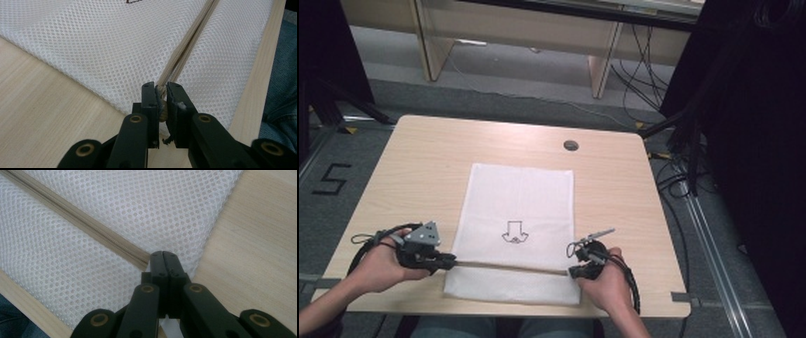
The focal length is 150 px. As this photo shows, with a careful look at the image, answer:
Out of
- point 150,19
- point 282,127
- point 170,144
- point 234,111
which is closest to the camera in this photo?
point 170,144

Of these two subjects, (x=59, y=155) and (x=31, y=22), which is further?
(x=31, y=22)

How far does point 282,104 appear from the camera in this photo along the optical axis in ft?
0.79

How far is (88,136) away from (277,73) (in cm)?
28.9

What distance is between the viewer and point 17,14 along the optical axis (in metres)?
0.17

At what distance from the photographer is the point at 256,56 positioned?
0.17 m

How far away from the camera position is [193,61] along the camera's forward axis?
14.0 cm

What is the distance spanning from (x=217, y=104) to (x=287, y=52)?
0.710 ft

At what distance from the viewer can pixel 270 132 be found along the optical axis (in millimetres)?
222

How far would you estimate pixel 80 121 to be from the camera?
0.13 m

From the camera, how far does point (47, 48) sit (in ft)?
0.50

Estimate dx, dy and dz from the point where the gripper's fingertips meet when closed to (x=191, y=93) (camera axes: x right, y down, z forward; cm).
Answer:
(2.5, 0.0, 0.9)

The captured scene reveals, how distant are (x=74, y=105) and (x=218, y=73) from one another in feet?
0.44

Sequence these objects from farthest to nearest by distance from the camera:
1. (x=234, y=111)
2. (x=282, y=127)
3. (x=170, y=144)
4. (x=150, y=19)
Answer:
(x=282, y=127)
(x=150, y=19)
(x=234, y=111)
(x=170, y=144)

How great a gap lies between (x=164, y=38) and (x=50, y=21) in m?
0.13

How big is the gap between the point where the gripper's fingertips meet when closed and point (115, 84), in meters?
0.04

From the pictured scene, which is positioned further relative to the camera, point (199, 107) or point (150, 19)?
point (150, 19)

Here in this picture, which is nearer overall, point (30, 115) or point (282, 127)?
point (30, 115)

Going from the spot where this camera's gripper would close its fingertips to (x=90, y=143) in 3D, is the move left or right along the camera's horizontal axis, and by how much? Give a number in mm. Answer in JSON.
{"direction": "left", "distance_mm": 33}

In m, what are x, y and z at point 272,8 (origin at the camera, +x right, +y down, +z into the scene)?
(0.175, -0.107, 0.213)

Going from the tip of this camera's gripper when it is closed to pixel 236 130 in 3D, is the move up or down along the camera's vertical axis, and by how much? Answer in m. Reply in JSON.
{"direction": "down", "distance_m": 0.035}

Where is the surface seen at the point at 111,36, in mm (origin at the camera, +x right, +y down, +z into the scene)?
(-42, -53, 169)

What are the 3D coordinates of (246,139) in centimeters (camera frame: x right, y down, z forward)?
(8.9, 5.0, 13.7)

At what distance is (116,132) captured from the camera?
0.13m

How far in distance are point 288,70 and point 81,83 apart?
0.30 metres

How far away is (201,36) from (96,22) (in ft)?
0.39

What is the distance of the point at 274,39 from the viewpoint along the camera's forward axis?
0.19m
